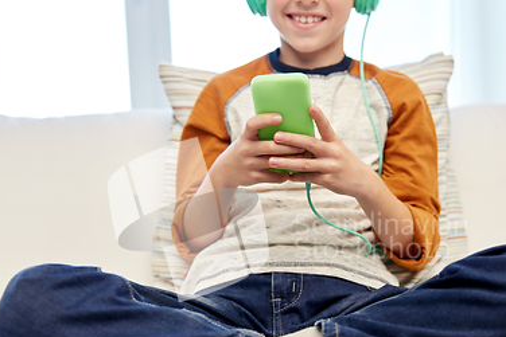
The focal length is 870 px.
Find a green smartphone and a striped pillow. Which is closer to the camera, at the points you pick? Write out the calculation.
Green smartphone: at (284, 104), depth ≈ 102.2 cm
Striped pillow: at (448, 188), depth ≈ 140.6 cm
Compare the depths: 102.2 < 140.6
Answer: green smartphone
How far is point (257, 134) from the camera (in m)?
1.064
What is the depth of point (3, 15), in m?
1.880
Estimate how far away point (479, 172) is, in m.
1.429
